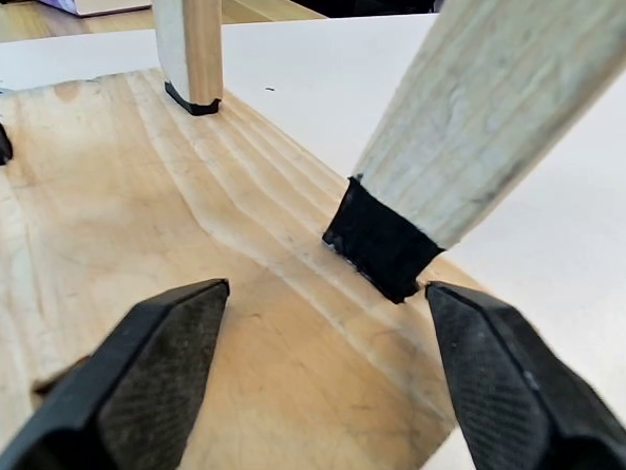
Is it the case that the surface at (410, 256) is closer to the camera than the leg at pixel (479, 108)?

No

Is it the case that the surface at (196, 15) is closer to the camera than the surface at (222, 230)?

No

Is it the case that the surface at (171, 167) is closer to the camera than the surface at (29, 235)?

No

Is it the case that the surface at (240, 329) is closer to the camera than the surface at (196, 225)?

Yes

Estimate the true distance between the leg at pixel (479, 108) and the surface at (410, 256). (in cm) Round it.

Around 5 cm, point to point.

need distance the surface at (196, 225) to the surface at (222, 230)
(in cm) Round it.

Just about 1 cm.

